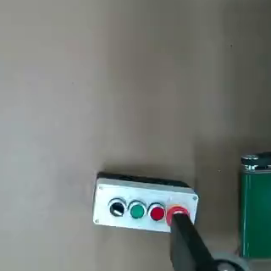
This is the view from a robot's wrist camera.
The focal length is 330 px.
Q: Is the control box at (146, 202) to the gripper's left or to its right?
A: Looks like right.
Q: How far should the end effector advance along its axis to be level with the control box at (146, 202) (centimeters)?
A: Still 37.5 cm.
